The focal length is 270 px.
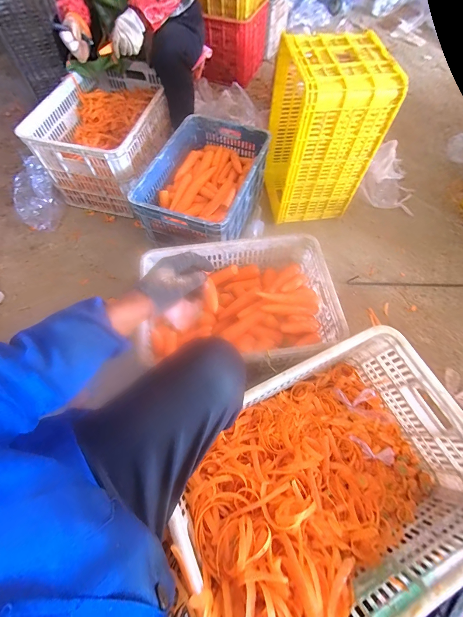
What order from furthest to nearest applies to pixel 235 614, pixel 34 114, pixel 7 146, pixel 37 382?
pixel 7 146
pixel 34 114
pixel 235 614
pixel 37 382

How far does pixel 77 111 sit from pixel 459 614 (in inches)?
74.63

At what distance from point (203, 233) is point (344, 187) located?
0.615 metres

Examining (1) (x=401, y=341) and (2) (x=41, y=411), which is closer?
(2) (x=41, y=411)

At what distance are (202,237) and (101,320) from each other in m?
0.605

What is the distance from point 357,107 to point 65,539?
3.574 ft

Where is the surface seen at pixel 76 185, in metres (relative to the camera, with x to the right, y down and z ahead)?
(-0.644, -0.514, 1.107)

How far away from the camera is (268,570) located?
0.469 metres

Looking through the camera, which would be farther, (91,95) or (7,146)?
(7,146)

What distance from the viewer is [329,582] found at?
1.572ft

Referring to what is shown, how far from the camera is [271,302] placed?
77.1 cm

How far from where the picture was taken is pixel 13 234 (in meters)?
1.182

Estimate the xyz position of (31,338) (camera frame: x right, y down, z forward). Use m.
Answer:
(-0.271, 0.041, 0.359)

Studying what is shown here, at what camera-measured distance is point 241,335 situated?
2.541ft

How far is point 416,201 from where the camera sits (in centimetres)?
128.9

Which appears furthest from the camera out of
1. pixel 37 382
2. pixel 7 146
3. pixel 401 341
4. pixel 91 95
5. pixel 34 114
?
pixel 7 146

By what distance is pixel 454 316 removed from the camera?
1018mm

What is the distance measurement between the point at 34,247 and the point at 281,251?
1057mm

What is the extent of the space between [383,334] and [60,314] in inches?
25.76

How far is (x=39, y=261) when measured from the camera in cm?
110.3

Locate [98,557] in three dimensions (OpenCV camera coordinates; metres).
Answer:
(-0.105, 0.196, 0.210)

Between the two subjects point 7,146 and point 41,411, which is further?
point 7,146

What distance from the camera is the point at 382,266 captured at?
1.112m
